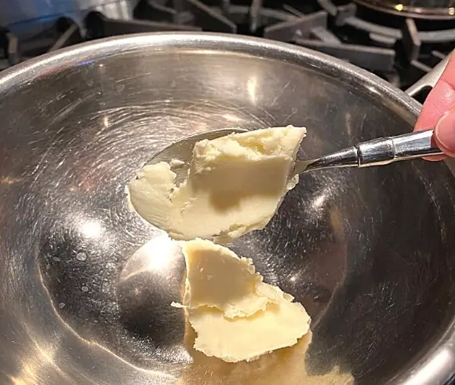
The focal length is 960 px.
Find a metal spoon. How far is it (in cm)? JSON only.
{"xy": [327, 161], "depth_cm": 38.5}
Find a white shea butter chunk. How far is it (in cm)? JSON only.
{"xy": [221, 185], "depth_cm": 39.0}
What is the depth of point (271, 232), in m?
0.455
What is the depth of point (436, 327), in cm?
35.4
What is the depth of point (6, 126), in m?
0.435
